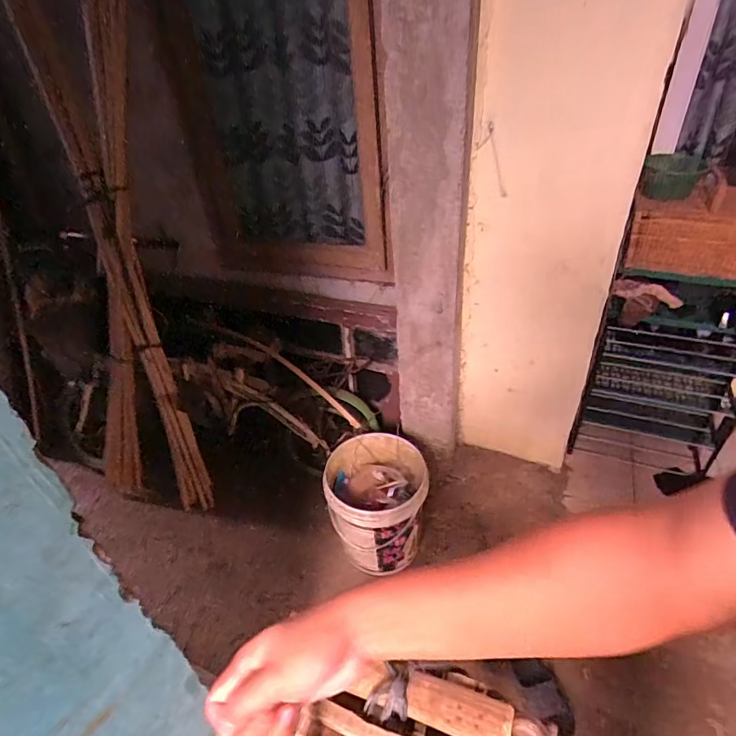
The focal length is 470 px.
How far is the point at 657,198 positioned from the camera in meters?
1.425

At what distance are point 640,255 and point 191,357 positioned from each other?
1531mm

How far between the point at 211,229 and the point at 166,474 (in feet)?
3.182

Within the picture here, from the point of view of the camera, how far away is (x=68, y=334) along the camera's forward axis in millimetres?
1739

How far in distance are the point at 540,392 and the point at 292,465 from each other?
3.200 ft

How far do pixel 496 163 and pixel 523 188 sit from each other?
11.1 centimetres

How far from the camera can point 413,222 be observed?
116.9 centimetres

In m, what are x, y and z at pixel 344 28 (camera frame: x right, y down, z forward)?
(-0.053, -0.774, 1.074)

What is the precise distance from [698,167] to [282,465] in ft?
5.823

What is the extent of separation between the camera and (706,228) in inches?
54.60

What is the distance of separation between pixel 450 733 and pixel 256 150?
1542 mm

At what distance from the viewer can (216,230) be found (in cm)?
165.0

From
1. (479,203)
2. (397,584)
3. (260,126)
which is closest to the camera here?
(397,584)

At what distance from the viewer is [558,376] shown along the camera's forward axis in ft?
5.384

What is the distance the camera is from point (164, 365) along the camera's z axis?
5.408 feet

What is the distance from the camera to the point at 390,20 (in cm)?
92.6

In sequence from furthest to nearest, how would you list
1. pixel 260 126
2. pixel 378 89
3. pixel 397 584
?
1. pixel 260 126
2. pixel 378 89
3. pixel 397 584

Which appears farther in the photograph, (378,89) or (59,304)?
(59,304)

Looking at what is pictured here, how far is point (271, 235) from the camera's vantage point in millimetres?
1654

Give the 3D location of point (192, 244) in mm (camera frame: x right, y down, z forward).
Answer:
(-627, -441, 1679)

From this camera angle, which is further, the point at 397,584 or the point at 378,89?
the point at 378,89

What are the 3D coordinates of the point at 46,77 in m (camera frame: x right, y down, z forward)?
(-0.886, -0.800, 1.297)

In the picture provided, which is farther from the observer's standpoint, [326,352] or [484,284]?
[326,352]
